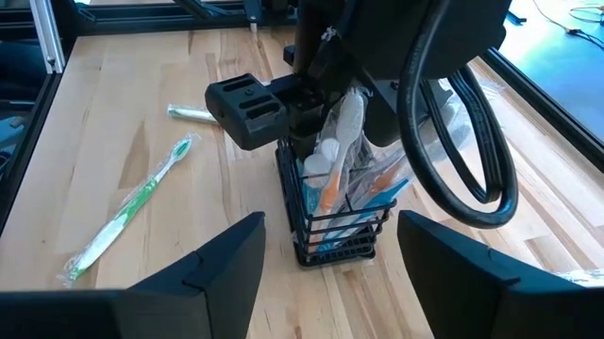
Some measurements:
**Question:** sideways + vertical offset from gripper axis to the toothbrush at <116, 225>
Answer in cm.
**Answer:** Aligning the claw with the toothbrush at <116, 225> in the tool frame takes 20.7 cm to the left and 10.8 cm down.

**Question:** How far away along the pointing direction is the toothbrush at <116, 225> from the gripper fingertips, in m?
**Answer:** About 0.175 m, forward only.

